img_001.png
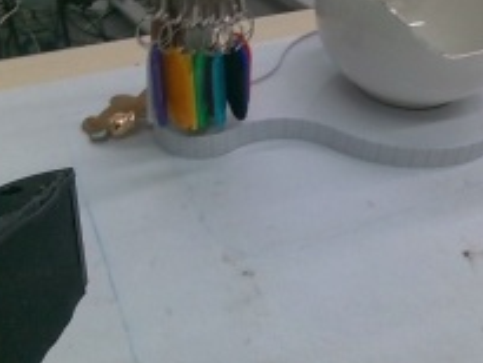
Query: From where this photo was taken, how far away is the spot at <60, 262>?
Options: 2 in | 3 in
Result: 3 in
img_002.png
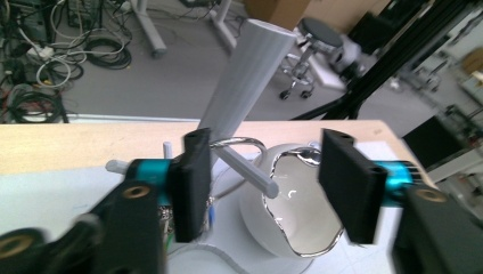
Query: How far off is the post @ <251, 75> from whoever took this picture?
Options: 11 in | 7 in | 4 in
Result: 4 in
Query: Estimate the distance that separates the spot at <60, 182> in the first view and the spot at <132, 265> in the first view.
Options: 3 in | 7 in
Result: 7 in
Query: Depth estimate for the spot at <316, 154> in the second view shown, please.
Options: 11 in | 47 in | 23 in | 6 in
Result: 11 in
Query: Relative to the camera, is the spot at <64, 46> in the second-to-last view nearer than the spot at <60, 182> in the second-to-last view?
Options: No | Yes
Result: No
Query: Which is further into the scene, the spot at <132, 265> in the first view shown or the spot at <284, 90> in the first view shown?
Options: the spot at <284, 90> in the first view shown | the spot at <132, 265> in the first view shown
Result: the spot at <284, 90> in the first view shown
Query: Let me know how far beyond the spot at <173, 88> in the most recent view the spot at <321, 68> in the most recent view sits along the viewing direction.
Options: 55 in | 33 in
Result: 33 in
